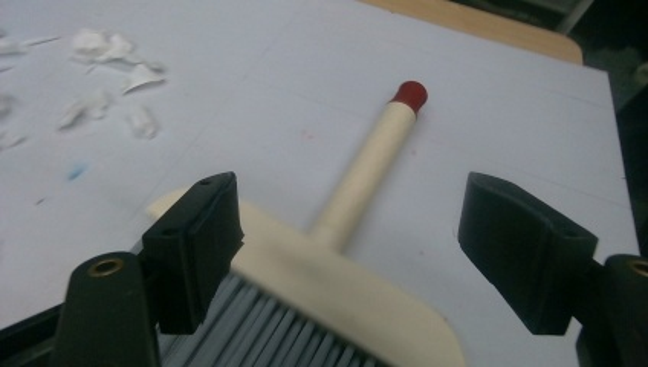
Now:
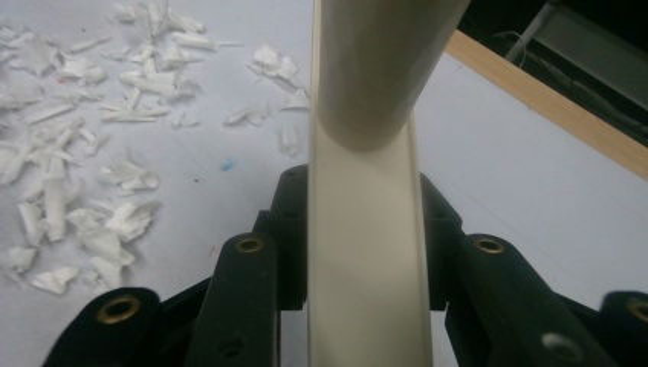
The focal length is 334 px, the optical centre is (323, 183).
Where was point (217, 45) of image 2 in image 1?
[24, 45]
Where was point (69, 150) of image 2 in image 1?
out of view
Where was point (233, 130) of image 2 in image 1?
[72, 133]
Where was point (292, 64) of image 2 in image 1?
[124, 41]
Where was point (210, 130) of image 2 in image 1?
[42, 142]
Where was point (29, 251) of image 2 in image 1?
out of view
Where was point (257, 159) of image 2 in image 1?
[110, 154]
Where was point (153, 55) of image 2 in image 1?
out of view
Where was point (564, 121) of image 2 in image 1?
[429, 15]
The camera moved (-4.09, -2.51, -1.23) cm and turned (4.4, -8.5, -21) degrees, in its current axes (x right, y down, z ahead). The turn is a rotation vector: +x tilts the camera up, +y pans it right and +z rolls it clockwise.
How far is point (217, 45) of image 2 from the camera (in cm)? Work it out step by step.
Match in image 1: (24, 45)
Lens distortion: small
Corrected for the turn = (24, 45) rotated by (-4.4, 8.5, 21) degrees = (164, 9)
Parallax in x = 164 - 217 = -53 px
Pixels from centre = 164 - 323 = -159 px
Depth = (focal length * move right - pixels from centre * move ahead) / parallax = (334 * (-4.09) - (-159) * (-1.23)) / (-53) = (-1366.06 - 195.57) / (-53) = -1561.63 / (-53) = 29.5 cm
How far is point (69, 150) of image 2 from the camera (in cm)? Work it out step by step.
Match in image 1: out of view, so can't triangulate
Estimated depth: about 20.6 cm
